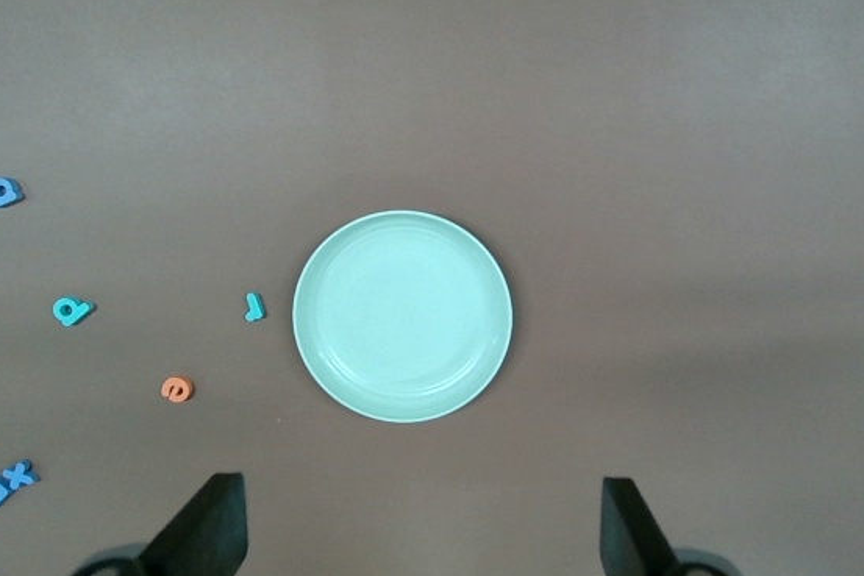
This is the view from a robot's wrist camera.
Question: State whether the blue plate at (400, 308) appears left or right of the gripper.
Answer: Left

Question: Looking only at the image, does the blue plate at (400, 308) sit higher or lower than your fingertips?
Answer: Higher

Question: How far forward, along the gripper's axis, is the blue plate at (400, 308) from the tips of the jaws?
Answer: 16.0 inches

